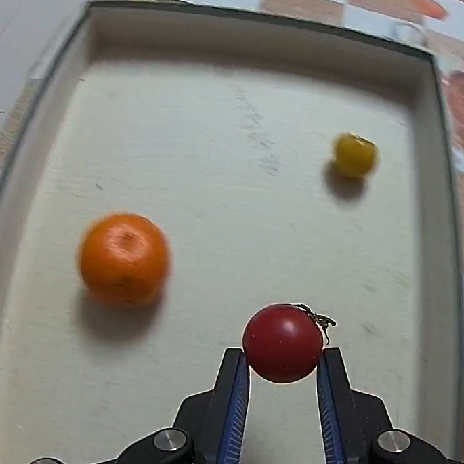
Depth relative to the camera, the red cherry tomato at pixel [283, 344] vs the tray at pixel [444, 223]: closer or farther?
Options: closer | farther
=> closer
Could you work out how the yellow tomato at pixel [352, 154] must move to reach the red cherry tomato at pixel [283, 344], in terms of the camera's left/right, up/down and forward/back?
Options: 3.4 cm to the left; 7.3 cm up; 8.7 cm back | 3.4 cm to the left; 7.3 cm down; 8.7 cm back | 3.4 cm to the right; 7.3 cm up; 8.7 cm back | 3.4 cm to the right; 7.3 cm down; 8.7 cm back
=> 3.4 cm to the left; 7.3 cm down; 8.7 cm back
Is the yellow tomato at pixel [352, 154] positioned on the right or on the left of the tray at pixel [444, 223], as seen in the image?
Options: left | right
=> left
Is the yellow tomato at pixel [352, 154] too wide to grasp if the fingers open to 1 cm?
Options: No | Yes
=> Yes
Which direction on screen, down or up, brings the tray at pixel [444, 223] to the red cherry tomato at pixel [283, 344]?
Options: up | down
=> down
